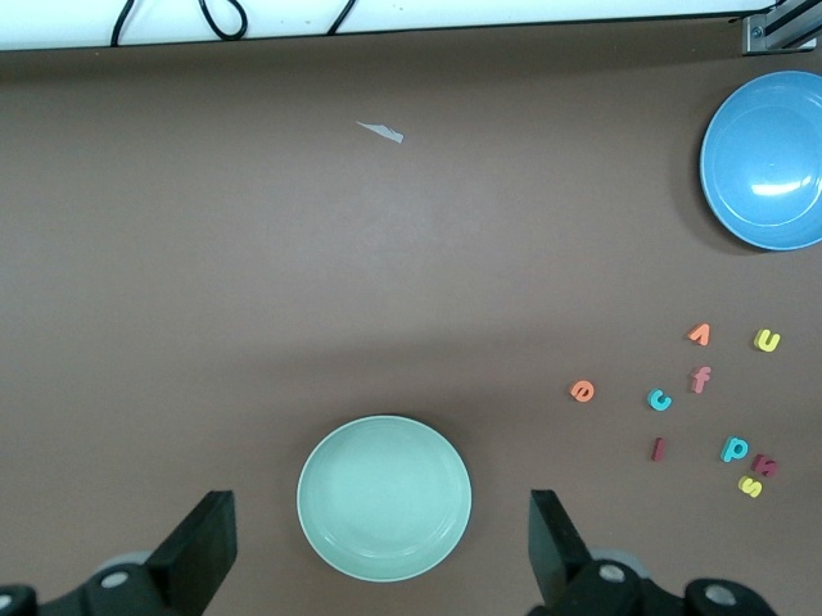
narrower than 30 centimeters, the green plate?
=> Yes.
How far back from the lens is the green plate (cm)? No need to be exact. Leave out the unit.
=> 58
